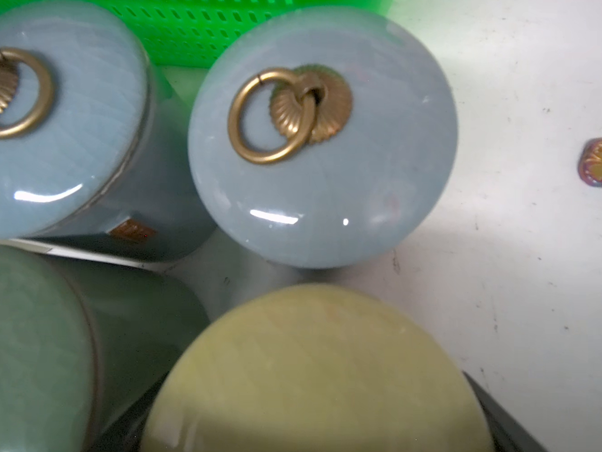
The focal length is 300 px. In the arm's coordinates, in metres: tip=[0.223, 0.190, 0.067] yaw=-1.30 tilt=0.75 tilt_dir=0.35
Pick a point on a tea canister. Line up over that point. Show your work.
Tea canister: pixel (319, 366)
Where the gripper would land: (313, 386)
Gap right in the image: about 0.003 m
Gap up in the image: about 0.012 m
Image right, in the arm's axes = (cos(yaw), sin(yaw)) = (cos(-1.30), sin(-1.30)) = (0.267, -0.964)
Image up, in the arm's axes = (-sin(yaw), cos(yaw)) = (0.964, 0.267)
Move = gap right * image right + gap up * image up = 0.003 * (0.267, -0.964) + 0.012 * (0.964, 0.267) = (0.012, 0.000) m
Target = tip + move = (0.223, 0.190) + (0.012, 0.000) = (0.235, 0.190) m
Length of the move = sqrt(0.012^2 + 0.000^2) = 0.012 m
Lined up already (within 0.02 m)? 0.012 < 0.02, so yes
